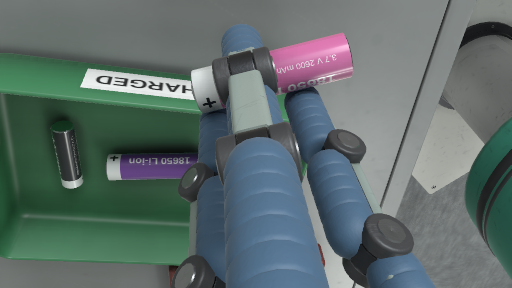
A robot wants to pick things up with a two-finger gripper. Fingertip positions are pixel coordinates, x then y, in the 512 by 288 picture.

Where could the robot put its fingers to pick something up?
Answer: [[42, 150], [98, 151]]

